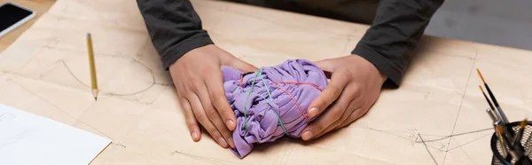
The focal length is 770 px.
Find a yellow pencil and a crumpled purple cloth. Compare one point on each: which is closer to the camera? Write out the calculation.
Yellow pencil: at (92, 66), depth ≈ 142.1 cm
Crumpled purple cloth: at (277, 103), depth ≈ 124.1 cm
Compare the depths: 124.1 < 142.1
Answer: crumpled purple cloth
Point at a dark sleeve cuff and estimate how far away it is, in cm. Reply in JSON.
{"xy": [184, 48], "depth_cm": 140.5}
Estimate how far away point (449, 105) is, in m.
1.345
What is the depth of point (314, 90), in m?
1.275
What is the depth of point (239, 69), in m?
1.368
